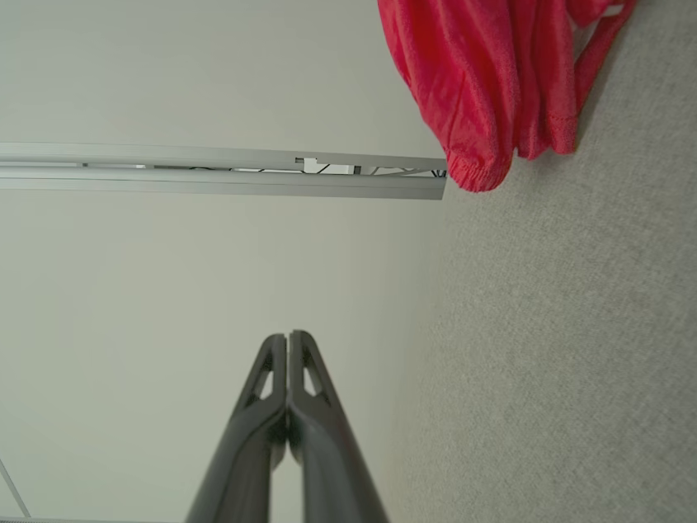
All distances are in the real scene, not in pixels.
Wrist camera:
est. distance the spot at pixel x=130, y=5 to the spot at pixel x=188, y=224 = 327mm
the spot at pixel x=627, y=334 range from camera = 177mm
camera-nearest of the spot at pixel x=212, y=289 and the spot at pixel x=44, y=470 = The spot at pixel x=212, y=289
range to the spot at pixel x=147, y=343 = 781mm
range delta the spot at pixel x=188, y=224 minus the spot at pixel x=130, y=5 = 135mm
the spot at pixel x=267, y=175 z distance from camera = 692mm
3D distance between the spot at pixel x=267, y=175 and the spot at pixel x=627, y=334 = 599mm
